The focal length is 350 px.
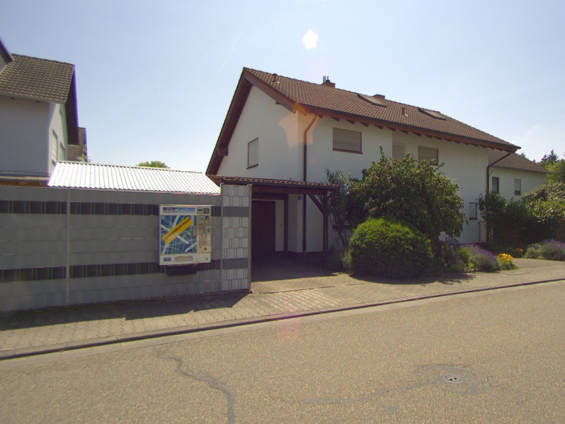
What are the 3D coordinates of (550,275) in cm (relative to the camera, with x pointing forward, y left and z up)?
(919, -733, -168)

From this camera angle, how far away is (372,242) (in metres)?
9.08

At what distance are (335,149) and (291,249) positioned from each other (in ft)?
13.9

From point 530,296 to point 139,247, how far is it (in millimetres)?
7531

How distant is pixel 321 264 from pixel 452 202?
4.39 m

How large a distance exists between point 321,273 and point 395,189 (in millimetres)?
3321

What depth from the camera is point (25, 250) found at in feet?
18.9

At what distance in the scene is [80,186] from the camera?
6.49 meters

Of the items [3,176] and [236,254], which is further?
[3,176]

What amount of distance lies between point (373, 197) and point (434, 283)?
5084mm

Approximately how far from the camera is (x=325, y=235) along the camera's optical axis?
11399 millimetres

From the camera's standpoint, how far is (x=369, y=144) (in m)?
15.0

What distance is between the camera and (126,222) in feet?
20.9

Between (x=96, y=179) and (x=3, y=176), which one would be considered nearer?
(x=96, y=179)

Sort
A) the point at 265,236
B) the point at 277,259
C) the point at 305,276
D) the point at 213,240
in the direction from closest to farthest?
the point at 213,240 → the point at 305,276 → the point at 277,259 → the point at 265,236

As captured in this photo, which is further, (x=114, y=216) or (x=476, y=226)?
(x=476, y=226)

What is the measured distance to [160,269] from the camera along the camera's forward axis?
21.4 feet

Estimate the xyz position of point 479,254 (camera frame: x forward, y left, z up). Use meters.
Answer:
(10.51, -6.06, -1.25)

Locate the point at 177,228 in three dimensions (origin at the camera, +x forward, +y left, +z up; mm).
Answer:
(6509, 1867, -279)

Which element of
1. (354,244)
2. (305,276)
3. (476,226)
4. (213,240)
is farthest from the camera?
(476,226)

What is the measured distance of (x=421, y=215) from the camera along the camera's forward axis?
9799 mm

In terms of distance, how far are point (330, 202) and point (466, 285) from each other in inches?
221

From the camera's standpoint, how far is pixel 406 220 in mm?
10016
